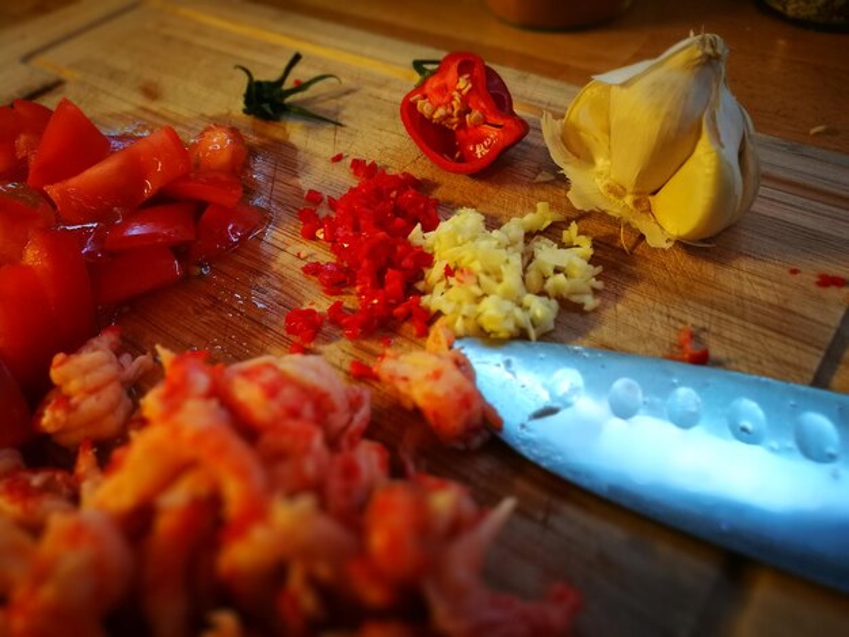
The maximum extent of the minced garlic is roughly 38 mm.
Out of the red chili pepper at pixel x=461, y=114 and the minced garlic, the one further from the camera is the red chili pepper.
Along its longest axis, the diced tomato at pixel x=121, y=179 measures 35 mm.
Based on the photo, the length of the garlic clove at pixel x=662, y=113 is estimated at 40 mm.
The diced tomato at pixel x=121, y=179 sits 238 mm from the camera.
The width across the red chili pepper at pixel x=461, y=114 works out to 28 mm.
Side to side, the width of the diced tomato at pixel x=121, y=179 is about 14 mm.
